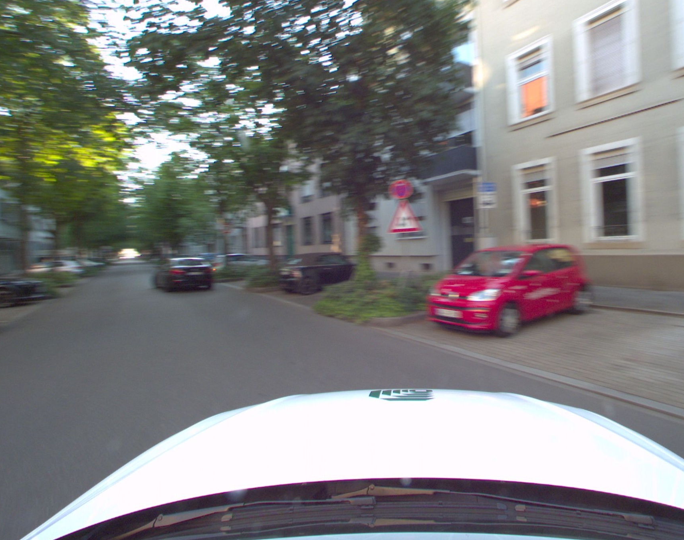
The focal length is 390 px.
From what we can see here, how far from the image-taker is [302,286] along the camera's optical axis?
13.6m

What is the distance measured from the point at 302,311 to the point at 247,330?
7.72 feet

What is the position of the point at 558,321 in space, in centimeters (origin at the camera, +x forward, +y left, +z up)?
(680, -405, -96)

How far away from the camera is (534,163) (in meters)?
11.3

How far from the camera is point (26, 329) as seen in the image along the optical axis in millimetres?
10244

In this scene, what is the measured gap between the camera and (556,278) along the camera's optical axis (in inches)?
268

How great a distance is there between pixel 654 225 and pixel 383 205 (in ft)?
39.9

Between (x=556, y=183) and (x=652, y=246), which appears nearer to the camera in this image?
(x=652, y=246)

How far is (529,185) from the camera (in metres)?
14.0

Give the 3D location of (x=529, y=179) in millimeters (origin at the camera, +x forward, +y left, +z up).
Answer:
(11743, -6138, 2929)

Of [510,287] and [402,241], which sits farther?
[402,241]

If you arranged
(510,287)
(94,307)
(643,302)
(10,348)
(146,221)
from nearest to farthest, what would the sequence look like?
(510,287) < (643,302) < (10,348) < (94,307) < (146,221)

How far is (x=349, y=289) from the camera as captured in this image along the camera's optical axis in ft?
30.4

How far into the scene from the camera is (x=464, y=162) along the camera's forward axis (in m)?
13.1

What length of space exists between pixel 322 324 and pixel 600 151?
868 cm

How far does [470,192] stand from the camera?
1452 centimetres

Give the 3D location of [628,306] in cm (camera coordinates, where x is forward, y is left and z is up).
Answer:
(727, -589, -75)

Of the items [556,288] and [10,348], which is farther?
[10,348]

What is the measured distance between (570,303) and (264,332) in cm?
598

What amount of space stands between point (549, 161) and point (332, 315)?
795cm

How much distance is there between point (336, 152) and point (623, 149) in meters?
7.55

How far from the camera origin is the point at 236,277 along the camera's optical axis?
74.1 feet

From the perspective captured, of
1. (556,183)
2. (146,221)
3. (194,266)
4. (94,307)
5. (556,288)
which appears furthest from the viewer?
(146,221)
